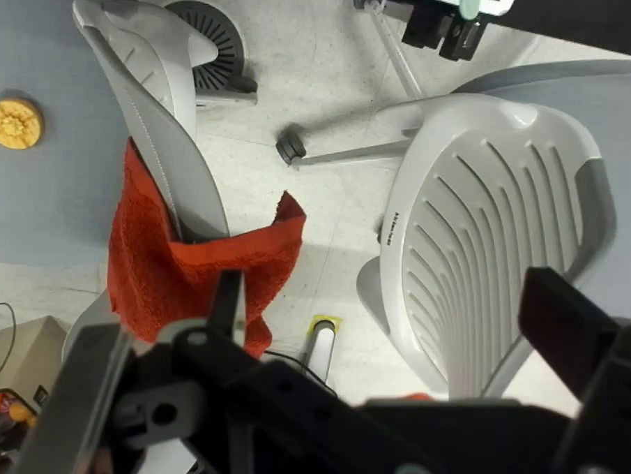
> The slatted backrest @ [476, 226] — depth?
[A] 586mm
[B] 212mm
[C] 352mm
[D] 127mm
[A]
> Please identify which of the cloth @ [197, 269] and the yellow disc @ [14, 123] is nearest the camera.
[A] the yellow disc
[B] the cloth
[B]
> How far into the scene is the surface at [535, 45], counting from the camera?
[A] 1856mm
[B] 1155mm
[B]
